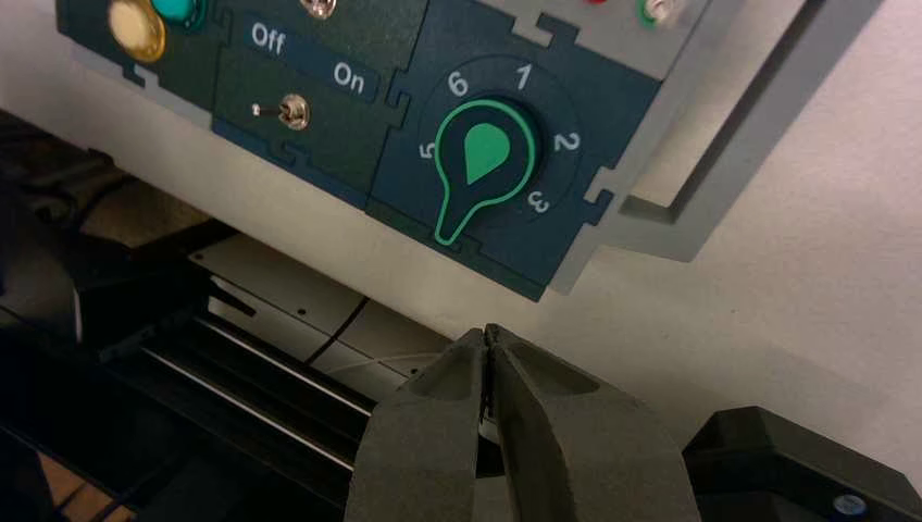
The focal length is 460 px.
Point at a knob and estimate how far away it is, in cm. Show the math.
Position in the image: (486, 158)
Edge pixels: (437, 171), (534, 171)
Size in the image = 534 - 437 = 97 px
Actual size ~ 4.0 cm
Depth = focal length * actual size / size in the image = 460 * 4.0 / 97 = 19.0 cm
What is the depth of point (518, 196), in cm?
20.7
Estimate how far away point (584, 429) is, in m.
0.076
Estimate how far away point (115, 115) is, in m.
0.380
